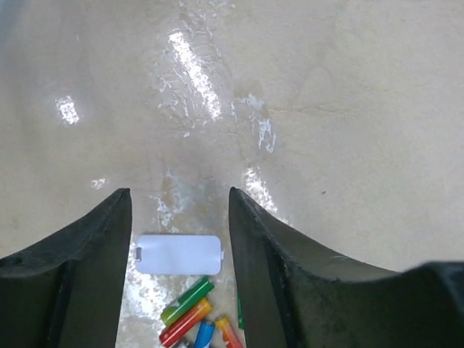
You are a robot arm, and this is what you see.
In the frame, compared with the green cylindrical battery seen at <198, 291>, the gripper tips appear higher.
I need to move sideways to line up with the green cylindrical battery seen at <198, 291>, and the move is 12 mm to the right.
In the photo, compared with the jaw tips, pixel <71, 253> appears lower.
